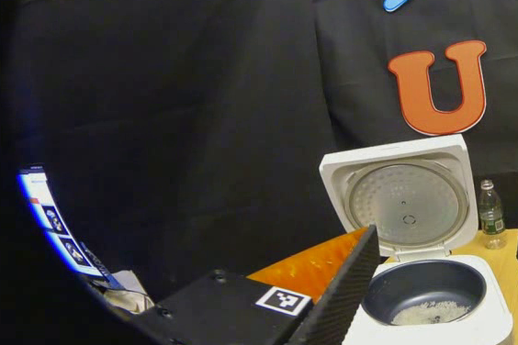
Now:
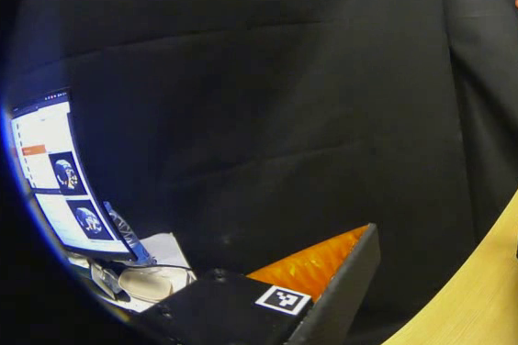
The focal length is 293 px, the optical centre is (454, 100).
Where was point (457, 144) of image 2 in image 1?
hidden
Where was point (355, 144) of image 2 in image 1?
[255, 206]
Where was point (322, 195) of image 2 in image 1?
[236, 249]
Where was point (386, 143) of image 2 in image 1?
[281, 204]
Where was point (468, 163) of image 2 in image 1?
hidden
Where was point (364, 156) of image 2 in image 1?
[264, 216]
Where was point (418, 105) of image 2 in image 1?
[306, 169]
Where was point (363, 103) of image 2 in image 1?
[256, 171]
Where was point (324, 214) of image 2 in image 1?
[241, 265]
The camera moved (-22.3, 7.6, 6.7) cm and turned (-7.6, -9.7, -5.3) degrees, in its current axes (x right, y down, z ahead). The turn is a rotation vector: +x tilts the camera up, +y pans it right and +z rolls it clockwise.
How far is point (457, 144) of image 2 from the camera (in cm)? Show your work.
In image 1: hidden, so can't triangulate
Depth by eye ≈ 89.8 cm
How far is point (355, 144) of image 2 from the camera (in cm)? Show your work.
In image 1: (255, 206)
Lens distortion: too large to triangulate
Depth by eye ≈ 69.2 cm
